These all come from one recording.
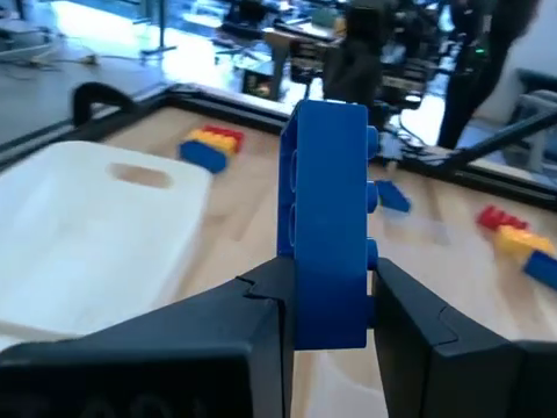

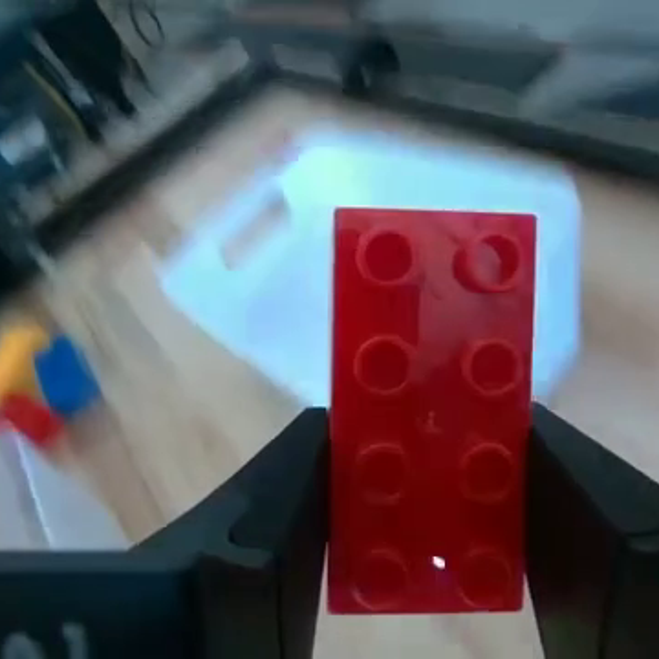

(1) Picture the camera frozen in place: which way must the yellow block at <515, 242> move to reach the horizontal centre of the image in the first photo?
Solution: left
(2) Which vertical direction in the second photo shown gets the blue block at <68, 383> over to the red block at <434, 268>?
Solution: up
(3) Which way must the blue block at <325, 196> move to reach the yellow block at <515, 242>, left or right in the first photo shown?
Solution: right
